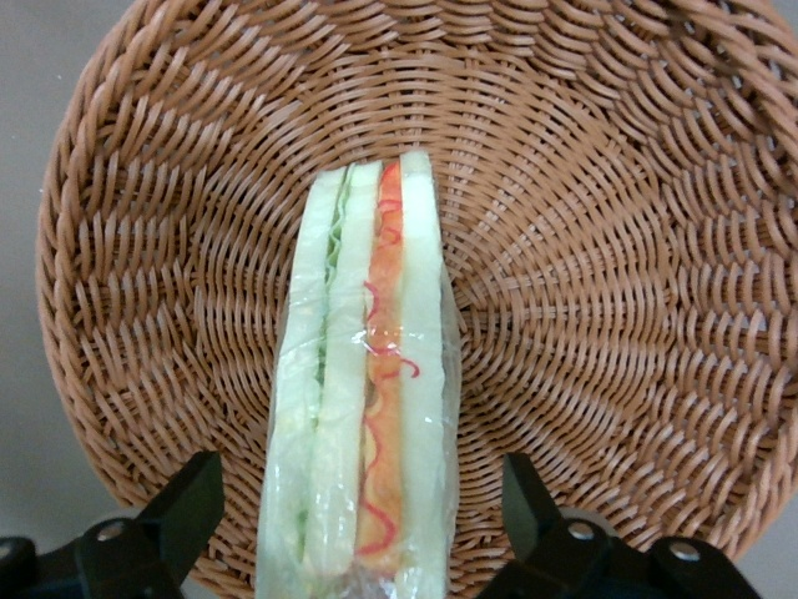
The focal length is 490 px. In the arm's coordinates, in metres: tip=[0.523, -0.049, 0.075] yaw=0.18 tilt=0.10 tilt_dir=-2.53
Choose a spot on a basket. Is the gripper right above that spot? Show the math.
Basket: pixel (599, 250)
Where the gripper would land: (366, 460)
Error right in the image ≈ 0.089 m
Error up in the image ≈ 0.065 m
Image right, in the arm's axes = (cos(yaw), sin(yaw)) = (cos(0.18), sin(0.18)) = (0.984, 0.179)
Image up, in the arm's axes = (-sin(yaw), cos(yaw)) = (-0.179, 0.984)
Move = error right · image right + error up · image up = 0.089 · (0.984, 0.179) + 0.065 · (-0.179, 0.984) = (0.076, 0.080) m
Target = tip + move = (0.523, -0.049) + (0.076, 0.080) = (0.599, 0.031) m
Length of the move = √(0.076² + 0.080²) = 0.110 m
Lined up (within 0.02 m)? 0.110 ≥ 0.02, so no
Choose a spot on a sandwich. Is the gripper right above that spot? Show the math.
Sandwich: pixel (362, 412)
Where the gripper would land: (366, 460)
Error right in the image ≈ 0.003 m
Error up in the image ≈ 0.029 m
Image right, in the arm's axes = (cos(yaw), sin(yaw)) = (cos(0.18), sin(0.18)) = (0.984, 0.179)
Image up, in the arm's axes = (-sin(yaw), cos(yaw)) = (-0.179, 0.984)
Move = error right · image right + error up · image up = 0.003 · (0.984, 0.179) + 0.029 · (-0.179, 0.984) = (-0.002, 0.029) m
Target = tip + move = (0.523, -0.049) + (-0.002, 0.029) = (0.521, -0.020) m
Length of the move = √((-0.002)² + 0.029²) = 0.029 m
Lined up (within 0.02 m)? 0.029 ≥ 0.02, so no
